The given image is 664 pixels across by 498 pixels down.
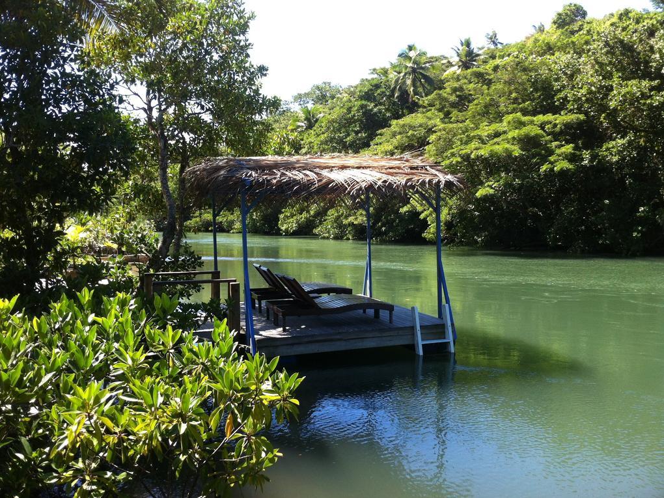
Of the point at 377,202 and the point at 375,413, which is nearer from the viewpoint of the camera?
the point at 375,413

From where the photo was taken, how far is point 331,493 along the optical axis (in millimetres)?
4594

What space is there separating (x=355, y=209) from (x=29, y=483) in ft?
28.6

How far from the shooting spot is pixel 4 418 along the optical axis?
2.95 metres

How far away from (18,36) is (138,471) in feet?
17.4

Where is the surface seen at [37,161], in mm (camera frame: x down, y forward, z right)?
(-943, 6847, -3183)

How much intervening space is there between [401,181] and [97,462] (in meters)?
5.37

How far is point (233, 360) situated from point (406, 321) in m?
5.50

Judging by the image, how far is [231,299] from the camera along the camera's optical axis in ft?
24.0

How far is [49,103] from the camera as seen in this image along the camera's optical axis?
692cm

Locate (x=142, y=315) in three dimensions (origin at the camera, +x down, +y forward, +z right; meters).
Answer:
(0.42, 3.96, -1.19)

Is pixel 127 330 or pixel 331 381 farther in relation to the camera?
pixel 331 381

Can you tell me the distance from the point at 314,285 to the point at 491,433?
4.87 m

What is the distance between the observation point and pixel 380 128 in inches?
1703

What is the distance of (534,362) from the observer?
8.39 meters

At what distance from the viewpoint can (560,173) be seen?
25.9 meters

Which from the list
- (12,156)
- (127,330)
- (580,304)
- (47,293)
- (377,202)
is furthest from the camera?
(580,304)

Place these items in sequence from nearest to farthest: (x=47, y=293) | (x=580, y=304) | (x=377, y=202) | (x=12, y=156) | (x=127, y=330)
(x=127, y=330) → (x=47, y=293) → (x=12, y=156) → (x=377, y=202) → (x=580, y=304)

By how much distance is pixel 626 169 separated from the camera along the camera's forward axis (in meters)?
25.3

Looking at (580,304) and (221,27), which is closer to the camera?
(221,27)

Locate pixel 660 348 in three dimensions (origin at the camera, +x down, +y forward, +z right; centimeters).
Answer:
(143, 912, 473)

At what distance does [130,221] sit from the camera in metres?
14.2

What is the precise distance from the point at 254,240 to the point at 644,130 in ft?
86.1
